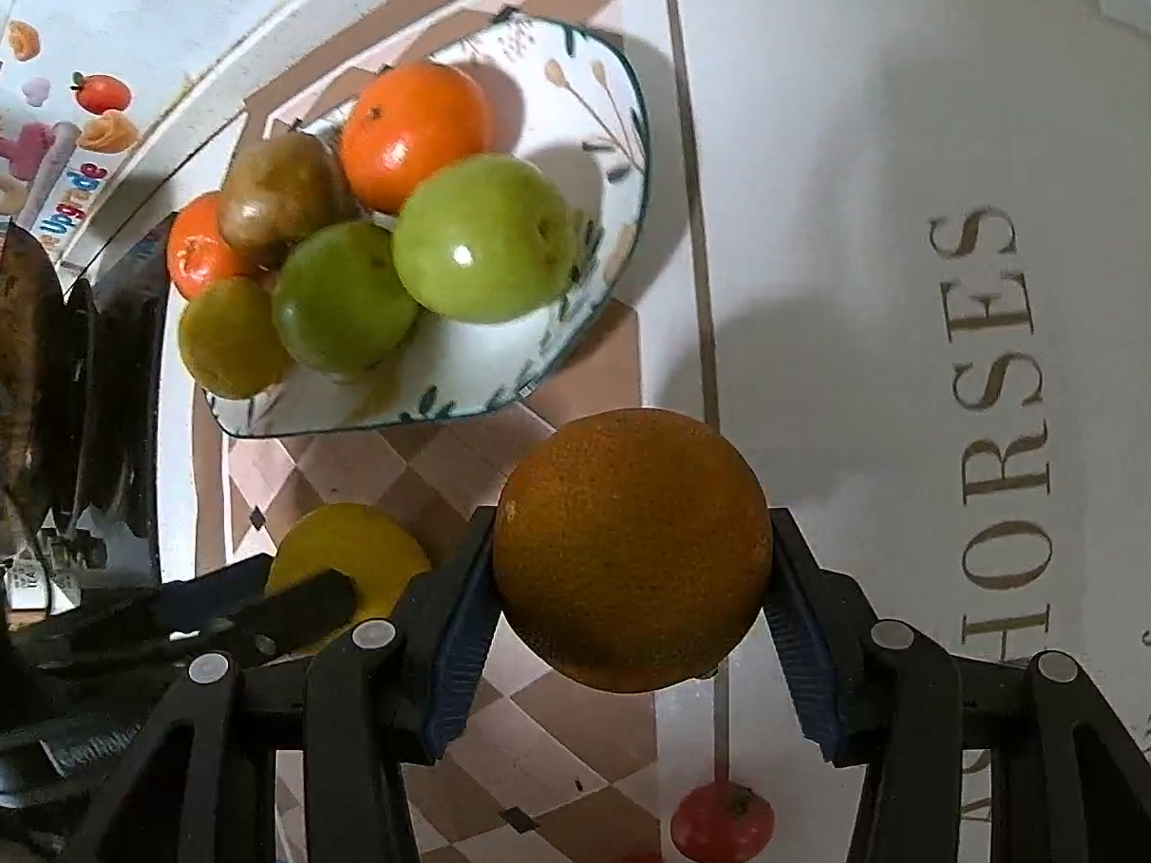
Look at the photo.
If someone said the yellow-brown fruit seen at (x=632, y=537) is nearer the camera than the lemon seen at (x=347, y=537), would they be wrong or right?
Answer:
right
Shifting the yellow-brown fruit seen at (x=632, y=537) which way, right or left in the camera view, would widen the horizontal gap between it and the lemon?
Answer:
right
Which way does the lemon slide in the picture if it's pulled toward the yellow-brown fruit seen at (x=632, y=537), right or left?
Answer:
right
